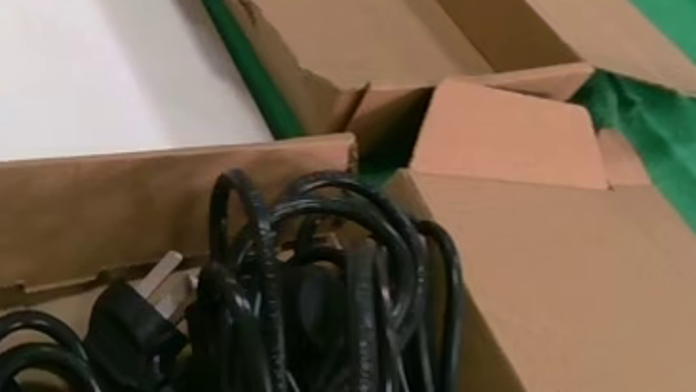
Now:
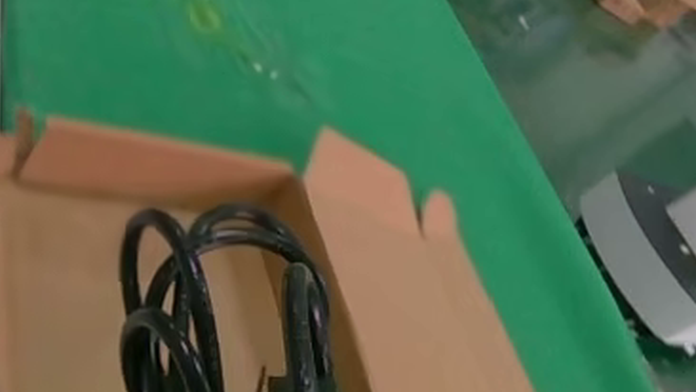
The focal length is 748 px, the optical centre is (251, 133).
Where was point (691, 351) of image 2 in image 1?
out of view
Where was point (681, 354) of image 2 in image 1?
out of view
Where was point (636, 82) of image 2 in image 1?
out of view
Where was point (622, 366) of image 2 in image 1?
out of view
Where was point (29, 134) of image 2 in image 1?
out of view
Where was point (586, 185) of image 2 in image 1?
out of view
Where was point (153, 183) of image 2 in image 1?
out of view
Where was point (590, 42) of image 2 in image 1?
out of view
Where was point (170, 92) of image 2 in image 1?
out of view
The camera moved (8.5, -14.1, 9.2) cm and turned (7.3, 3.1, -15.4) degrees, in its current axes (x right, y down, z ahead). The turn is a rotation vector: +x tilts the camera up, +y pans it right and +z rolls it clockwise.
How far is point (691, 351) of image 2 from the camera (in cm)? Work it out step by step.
In image 1: out of view, so can't triangulate
Depth ~ 245.1 cm
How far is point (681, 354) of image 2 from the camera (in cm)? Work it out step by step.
In image 1: out of view, so can't triangulate
Depth ~ 241.3 cm
